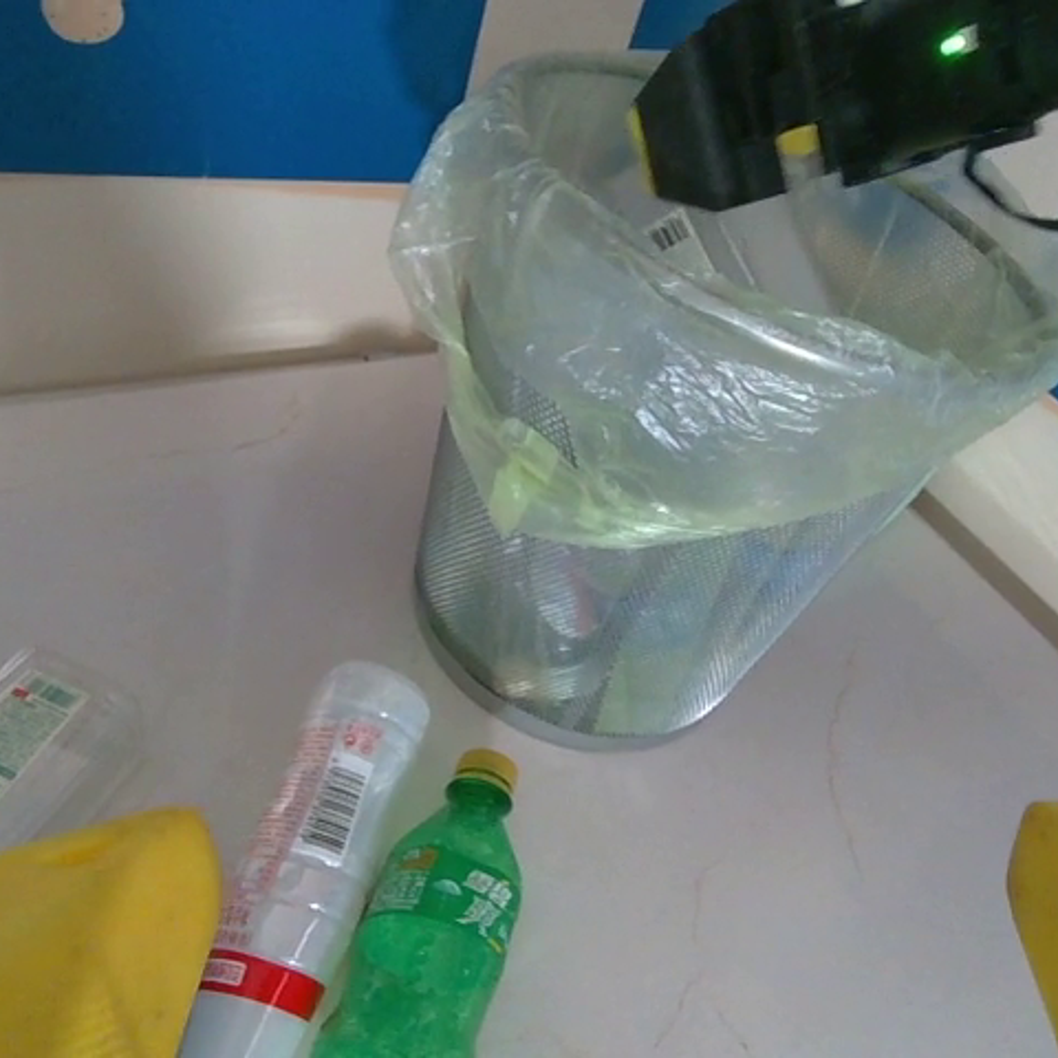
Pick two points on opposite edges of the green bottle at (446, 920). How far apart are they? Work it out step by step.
Real span ≈ 5.8 cm
Opposite edges: (372, 893), (509, 943)
Span in the image = sqrt((509 - 372)^2 + (943 - 893)^2) = 146 px
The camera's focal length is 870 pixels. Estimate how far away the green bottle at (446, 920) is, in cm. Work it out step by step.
Distance from the camera = focal length * real span / span in the image = 870 * 5.8 / 146 = 34.6 cm
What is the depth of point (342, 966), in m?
0.331
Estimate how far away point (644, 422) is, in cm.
29.0
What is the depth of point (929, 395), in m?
0.280
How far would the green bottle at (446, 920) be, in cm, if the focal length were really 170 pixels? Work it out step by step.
Distance from the camera = focal length * real span / span in the image = 170 * 5.8 / 146 = 6.8 cm
